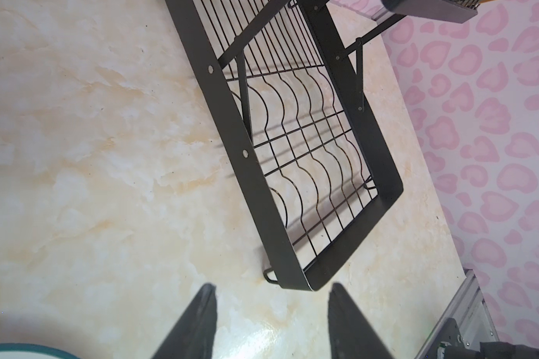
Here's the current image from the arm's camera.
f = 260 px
Q1. Robot, how far are your fingertips from the dish rack @ column 262, row 199 (cm)?
A1. 18.7 centimetres from the fingertips.

